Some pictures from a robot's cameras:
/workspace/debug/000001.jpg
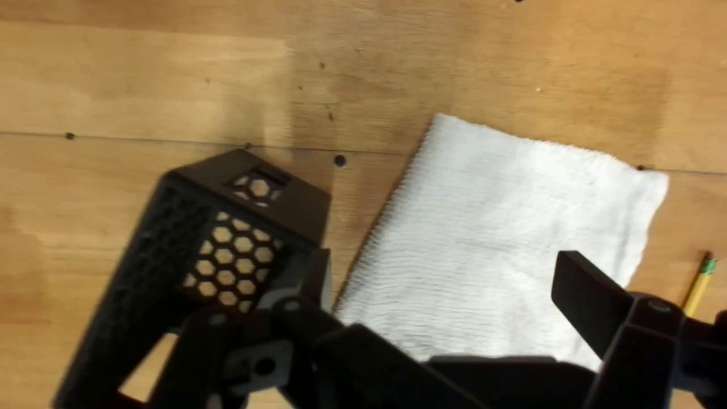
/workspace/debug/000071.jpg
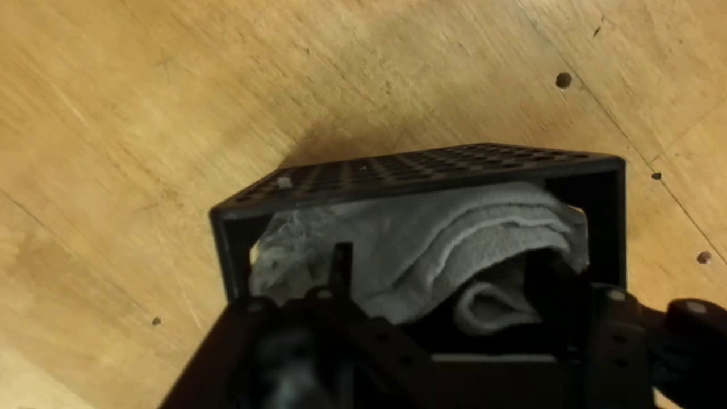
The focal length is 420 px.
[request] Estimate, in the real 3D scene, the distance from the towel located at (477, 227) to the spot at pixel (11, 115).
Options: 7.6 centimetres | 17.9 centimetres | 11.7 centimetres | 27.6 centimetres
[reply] 27.6 centimetres
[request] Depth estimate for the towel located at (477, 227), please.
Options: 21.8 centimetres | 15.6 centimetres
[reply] 15.6 centimetres
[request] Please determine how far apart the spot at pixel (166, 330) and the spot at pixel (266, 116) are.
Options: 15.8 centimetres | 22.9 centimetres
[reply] 15.8 centimetres
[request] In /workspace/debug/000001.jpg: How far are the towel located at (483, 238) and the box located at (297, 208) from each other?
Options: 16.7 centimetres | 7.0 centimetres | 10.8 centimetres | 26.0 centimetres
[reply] 16.7 centimetres
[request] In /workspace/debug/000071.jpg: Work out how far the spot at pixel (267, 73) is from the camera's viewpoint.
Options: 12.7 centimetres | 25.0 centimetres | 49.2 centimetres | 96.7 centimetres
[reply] 25.0 centimetres
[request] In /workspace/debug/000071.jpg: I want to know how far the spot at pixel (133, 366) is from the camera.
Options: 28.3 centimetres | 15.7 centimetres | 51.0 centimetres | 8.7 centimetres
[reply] 28.3 centimetres
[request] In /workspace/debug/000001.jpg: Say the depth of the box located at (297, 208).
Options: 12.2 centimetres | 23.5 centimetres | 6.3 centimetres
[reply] 23.5 centimetres
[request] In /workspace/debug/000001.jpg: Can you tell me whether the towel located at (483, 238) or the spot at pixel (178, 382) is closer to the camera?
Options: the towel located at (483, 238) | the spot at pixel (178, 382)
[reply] the spot at pixel (178, 382)
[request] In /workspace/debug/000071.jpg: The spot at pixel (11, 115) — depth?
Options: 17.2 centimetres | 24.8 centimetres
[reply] 24.8 centimetres
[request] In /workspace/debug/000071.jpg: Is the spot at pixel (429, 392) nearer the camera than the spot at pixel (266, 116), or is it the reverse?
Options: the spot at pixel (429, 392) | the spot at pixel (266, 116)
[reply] the spot at pixel (429, 392)
